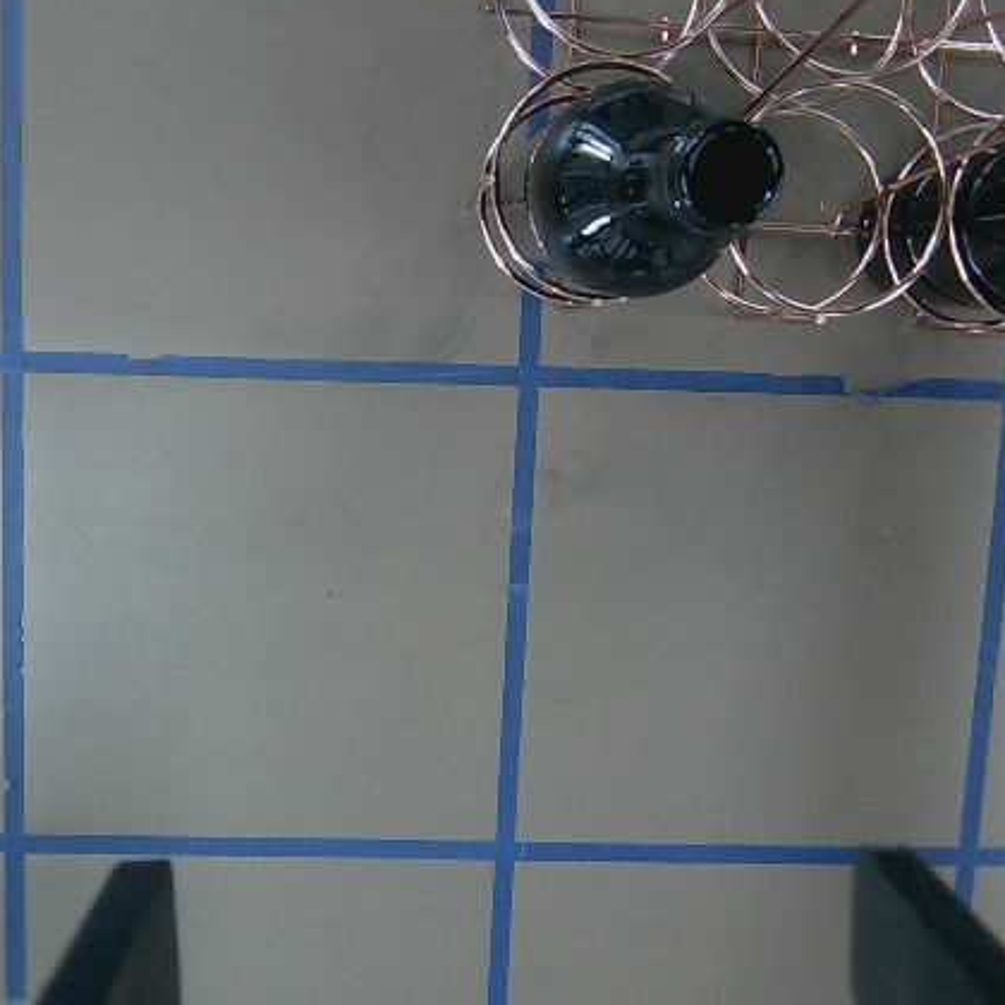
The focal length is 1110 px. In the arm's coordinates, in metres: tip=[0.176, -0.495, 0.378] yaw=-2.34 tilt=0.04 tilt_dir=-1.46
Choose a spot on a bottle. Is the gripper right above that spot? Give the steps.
Bottle: at (601, 180)
Going straight down, the gripper lands at: (433, 539)
Offset right in the image ≈ 0.050 m
Offset up in the image ≈ 0.137 m
Image right, in the arm's axes = (cos(yaw), sin(yaw)) = (cos(-2.34), sin(-2.34)) = (-0.696, -0.718)
Image up, in the arm's axes = (-sin(yaw), cos(yaw)) = (0.718, -0.696)
Move = offset right × image right + offset up × image up = 0.050 × (-0.696, -0.718) + 0.137 × (0.718, -0.696) = (0.064, -0.131) m
New position = tip + move = (0.176, -0.495) + (0.064, -0.131) = (0.240, -0.626) m
Length of the move = √(0.064² + (-0.131)²) = 0.146 m
Lined up (within 0.02 m)? 0.146 ≥ 0.02, so no
